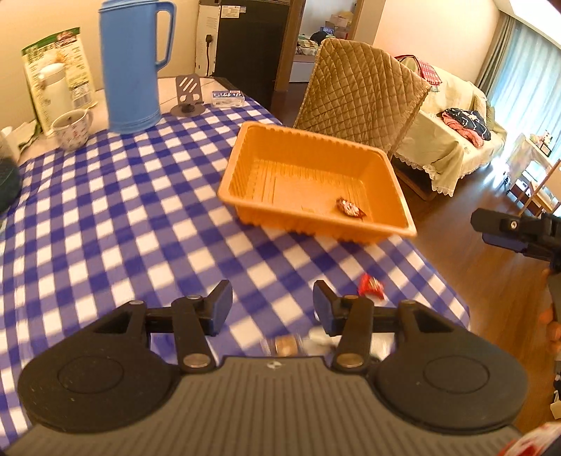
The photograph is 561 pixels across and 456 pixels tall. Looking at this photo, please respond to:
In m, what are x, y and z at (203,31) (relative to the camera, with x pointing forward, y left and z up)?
(0.888, 0.303, 0.827)

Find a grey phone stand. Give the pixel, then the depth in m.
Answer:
(188,96), 0.535 m

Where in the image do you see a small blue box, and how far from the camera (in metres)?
[228, 98], 0.599 metres

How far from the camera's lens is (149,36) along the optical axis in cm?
37.9

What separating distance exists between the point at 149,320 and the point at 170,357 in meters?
0.193

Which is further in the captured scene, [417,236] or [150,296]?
[417,236]

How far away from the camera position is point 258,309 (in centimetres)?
29.2

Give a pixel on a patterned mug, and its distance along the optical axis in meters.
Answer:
(71,127), 0.383 meters

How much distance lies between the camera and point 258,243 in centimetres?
35.6

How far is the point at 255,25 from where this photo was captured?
2.656 feet

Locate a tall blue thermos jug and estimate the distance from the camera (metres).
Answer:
(132,66), 0.397 metres

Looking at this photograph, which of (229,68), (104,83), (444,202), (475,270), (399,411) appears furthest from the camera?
(444,202)

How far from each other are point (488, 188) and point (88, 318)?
140.06 inches

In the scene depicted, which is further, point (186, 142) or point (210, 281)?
point (186, 142)

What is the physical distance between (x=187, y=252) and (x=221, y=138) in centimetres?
28.2

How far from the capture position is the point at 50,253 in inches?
10.82

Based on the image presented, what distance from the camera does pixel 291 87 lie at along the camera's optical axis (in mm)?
2930

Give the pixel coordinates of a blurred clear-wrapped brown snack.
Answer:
(285,345)

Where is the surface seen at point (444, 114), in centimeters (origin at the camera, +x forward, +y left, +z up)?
(208.7, -173.8, 109.4)

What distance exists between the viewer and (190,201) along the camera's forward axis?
15.18 inches

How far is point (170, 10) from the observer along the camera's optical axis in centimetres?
35.7

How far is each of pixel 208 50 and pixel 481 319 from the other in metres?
2.109
